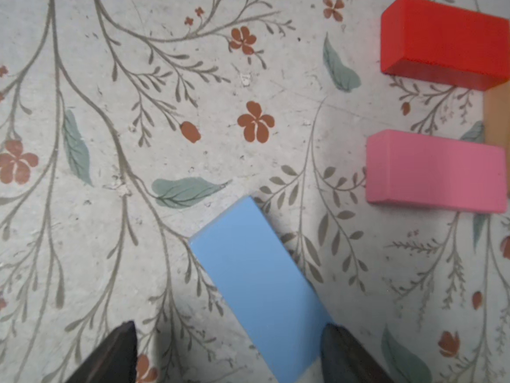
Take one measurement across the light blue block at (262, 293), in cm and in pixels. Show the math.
Real span: about 2.7 cm
Edges: (234, 313), (299, 270)
Span in pixels = sqrt((299 - 234)^2 + (313 - 270)^2) = 78 px
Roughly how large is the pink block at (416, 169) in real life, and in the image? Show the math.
Real span: about 6.3 cm
Edges: (366, 165), (505, 177)
Span in pixels = sqrt((505 - 366)^2 + (177 - 165)^2) = 140 px
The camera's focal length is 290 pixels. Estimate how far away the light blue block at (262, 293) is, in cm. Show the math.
Distance from the camera = focal length * real span / span in pixels = 290 * 2.7 / 78 = 10.0 cm
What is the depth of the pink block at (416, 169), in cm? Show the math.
Distance from the camera = focal length * real span / span in pixels = 290 * 6.3 / 140 = 13.1 cm
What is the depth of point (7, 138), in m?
0.111
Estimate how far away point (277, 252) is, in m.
0.105
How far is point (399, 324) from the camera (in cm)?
13.2
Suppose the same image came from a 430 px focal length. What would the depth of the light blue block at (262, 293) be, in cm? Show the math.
Distance from the camera = focal length * real span / span in pixels = 430 * 2.7 / 78 = 14.9 cm
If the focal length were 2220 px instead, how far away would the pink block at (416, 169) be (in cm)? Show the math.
Distance from the camera = focal length * real span / span in pixels = 2220 * 6.3 / 140 = 99.9 cm
